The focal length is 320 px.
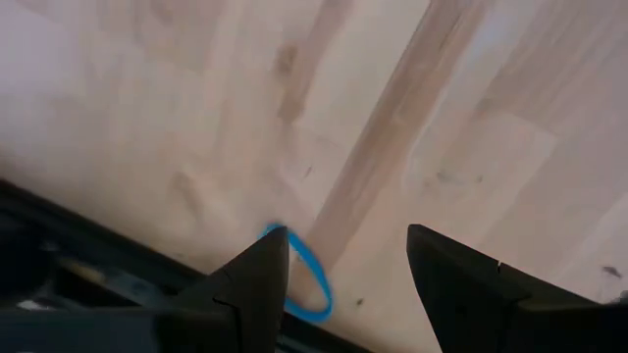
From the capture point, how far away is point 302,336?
0.219 metres

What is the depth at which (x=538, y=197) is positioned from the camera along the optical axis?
0.177 meters

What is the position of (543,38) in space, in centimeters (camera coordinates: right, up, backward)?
(10.8, 6.7, -14.9)

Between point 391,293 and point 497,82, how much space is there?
0.142 m

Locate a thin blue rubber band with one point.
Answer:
[298, 275]

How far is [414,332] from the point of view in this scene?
222mm

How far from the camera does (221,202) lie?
0.203 metres

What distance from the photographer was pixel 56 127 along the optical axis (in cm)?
19.8

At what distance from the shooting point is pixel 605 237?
0.593ft

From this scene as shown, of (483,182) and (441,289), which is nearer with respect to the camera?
(441,289)

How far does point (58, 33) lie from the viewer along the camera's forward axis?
176 mm

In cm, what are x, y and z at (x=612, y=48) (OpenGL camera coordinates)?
(13.9, 6.1, -14.7)

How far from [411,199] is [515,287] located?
0.127m

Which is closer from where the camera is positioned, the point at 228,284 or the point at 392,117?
the point at 228,284

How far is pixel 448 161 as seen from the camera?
0.176 m

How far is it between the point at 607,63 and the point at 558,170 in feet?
0.180

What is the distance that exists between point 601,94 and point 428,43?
88 mm

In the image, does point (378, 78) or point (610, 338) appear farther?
point (378, 78)
